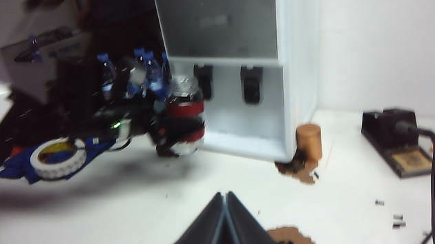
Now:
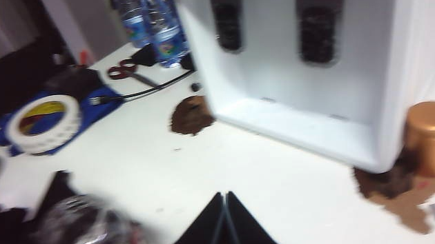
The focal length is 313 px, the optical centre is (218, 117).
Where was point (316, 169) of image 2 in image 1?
[255, 165]
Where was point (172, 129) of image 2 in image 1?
[159, 155]
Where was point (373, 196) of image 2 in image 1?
[286, 173]
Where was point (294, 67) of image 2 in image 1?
[239, 109]
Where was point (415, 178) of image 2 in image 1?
[305, 163]
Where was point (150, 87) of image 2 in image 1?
hidden
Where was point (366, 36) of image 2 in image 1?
[273, 90]
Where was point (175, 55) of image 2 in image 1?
hidden
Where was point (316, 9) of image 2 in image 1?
[251, 78]
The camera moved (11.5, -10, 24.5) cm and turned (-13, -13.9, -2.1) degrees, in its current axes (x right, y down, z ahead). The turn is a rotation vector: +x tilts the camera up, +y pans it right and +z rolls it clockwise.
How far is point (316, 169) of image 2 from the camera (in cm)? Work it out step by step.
In image 1: (255, 165)
Lens distortion: small
With the camera's turn undone = (255, 165) rotated by (13, 13.9, 2.1) degrees = (335, 97)
Disparity in y = 97 − 169 = -72 px
Pixels from centre = 97 − 117 = -20 px
Depth = (focal length × move down − pixels from centre × move ahead) ÷ disparity = (313 × (-10) − (-20) × 24.5) ÷ (-72) = (-3130 − (-490)) ÷ (-72) = -2640 ÷ (-72) = 36.7 cm
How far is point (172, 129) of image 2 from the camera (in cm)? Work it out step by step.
In image 1: (159, 155)
Lens distortion: small
With the camera's turn undone = (159, 155) rotated by (13, 13.9, 2.1) degrees = (236, 83)
Disparity in x = 236 − 172 = 64 px
Pixels from centre = 236 − 218 = 18 px
Depth = (focal length × move right − pixels from centre × move ahead) ÷ disparity = (313 × 11.5 − 18 × 24.5) ÷ 64 = (3599.5 − 441) ÷ 64 = 3158.5 ÷ 64 = 49.4 cm
